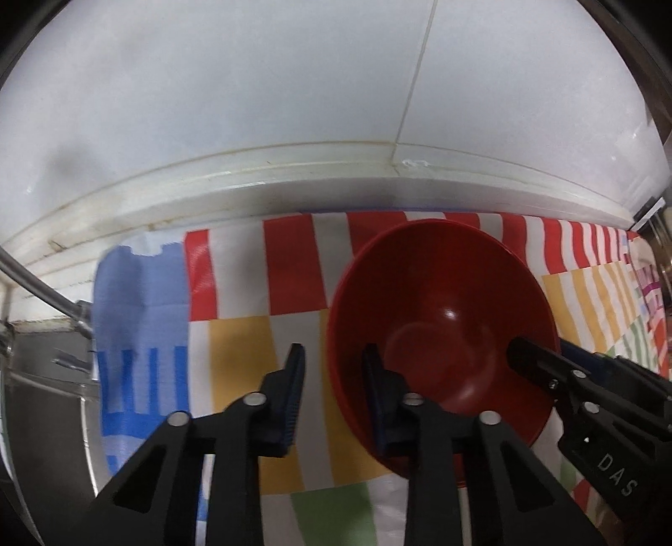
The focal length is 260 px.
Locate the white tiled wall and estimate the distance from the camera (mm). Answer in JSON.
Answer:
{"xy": [252, 84], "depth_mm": 97}

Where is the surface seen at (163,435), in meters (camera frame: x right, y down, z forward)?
(-0.050, 0.044, 0.055)

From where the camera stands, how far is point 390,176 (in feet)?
0.517

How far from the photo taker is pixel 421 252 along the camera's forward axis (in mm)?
124

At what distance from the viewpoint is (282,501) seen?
98 mm

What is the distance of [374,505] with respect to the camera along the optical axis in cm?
10.2

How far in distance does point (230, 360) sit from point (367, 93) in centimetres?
16.6

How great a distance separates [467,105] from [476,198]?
0.261ft

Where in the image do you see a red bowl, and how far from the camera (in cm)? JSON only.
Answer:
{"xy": [441, 319], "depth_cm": 13.9}

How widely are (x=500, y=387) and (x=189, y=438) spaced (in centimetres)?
13.9

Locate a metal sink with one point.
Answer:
[42,378]

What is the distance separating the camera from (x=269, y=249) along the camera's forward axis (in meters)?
0.151

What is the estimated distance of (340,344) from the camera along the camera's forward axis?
94mm

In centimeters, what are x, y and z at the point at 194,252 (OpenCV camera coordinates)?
(-8.6, -2.1, 14.2)

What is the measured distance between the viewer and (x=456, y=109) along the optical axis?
12.3 centimetres

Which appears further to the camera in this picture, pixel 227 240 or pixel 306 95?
pixel 227 240

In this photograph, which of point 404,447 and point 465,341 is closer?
point 404,447

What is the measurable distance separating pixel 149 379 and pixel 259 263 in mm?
104

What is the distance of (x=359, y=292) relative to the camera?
0.105m
